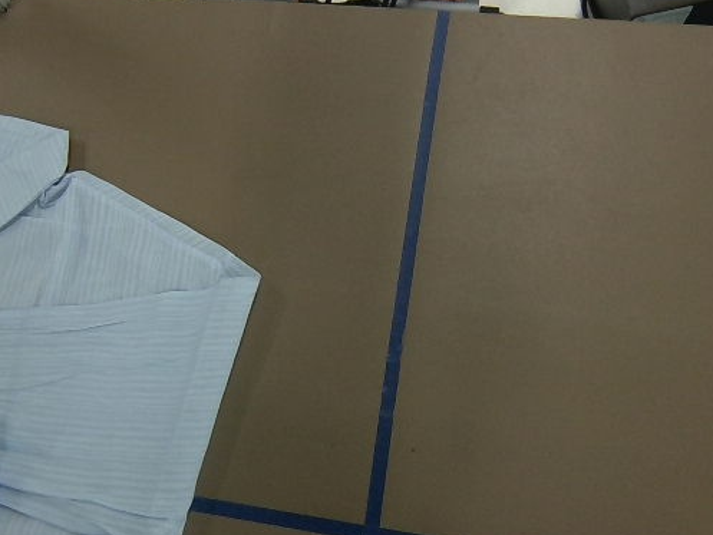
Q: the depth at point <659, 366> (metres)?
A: 0.448m
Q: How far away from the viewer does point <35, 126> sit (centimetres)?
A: 53.8cm
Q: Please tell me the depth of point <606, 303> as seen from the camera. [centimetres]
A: 46.3cm
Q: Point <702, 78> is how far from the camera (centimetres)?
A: 50.4cm
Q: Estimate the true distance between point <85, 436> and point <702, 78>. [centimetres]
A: 52.1cm
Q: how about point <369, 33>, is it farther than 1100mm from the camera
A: Nope
